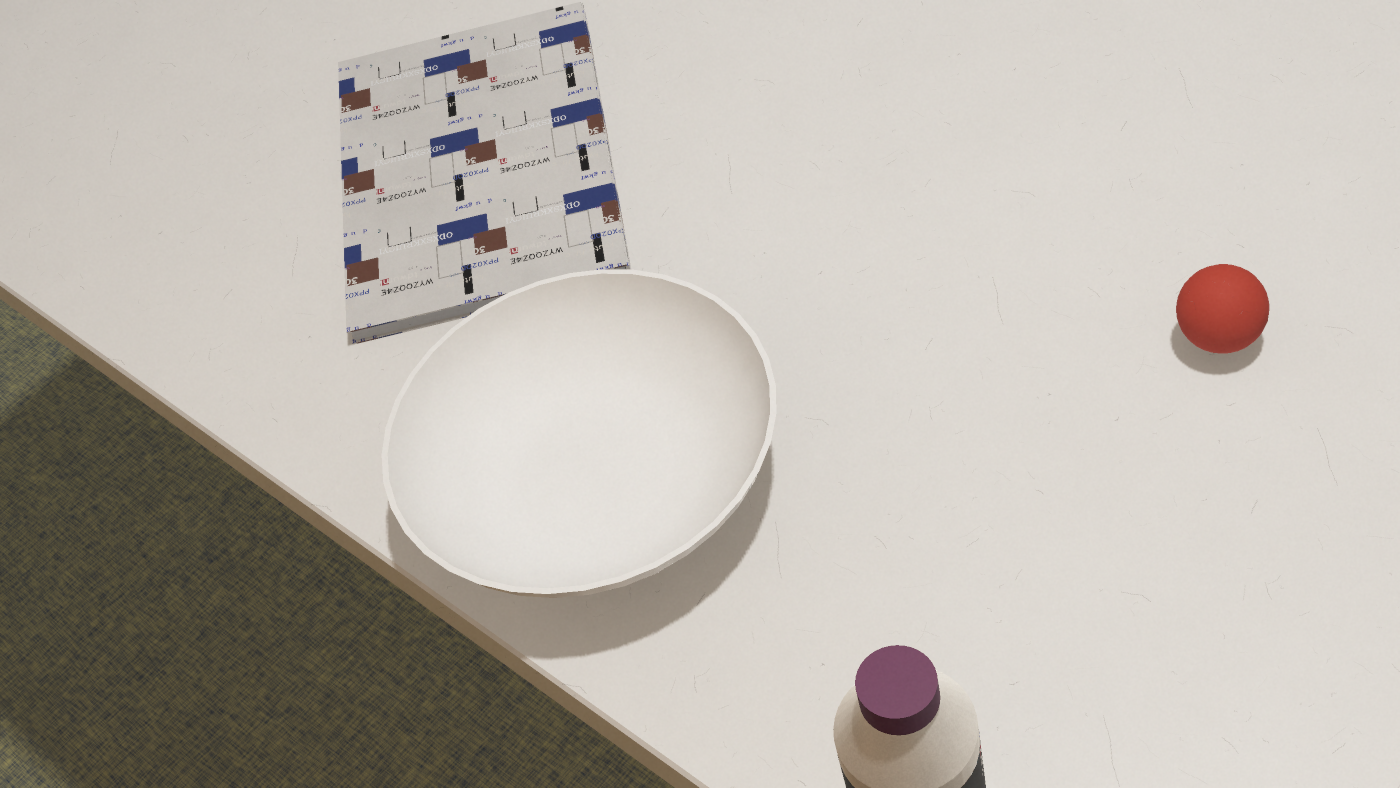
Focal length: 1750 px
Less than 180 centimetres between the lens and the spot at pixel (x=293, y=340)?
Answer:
Yes
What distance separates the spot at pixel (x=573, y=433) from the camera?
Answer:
Approximately 88.3 centimetres
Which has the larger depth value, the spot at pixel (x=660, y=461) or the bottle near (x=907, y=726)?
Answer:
The spot at pixel (x=660, y=461)
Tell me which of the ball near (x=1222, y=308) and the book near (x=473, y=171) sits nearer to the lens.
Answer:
The ball
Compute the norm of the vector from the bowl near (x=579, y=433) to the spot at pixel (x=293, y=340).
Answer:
Approximately 19.0 centimetres
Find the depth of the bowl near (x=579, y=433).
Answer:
Approximately 88.3 centimetres
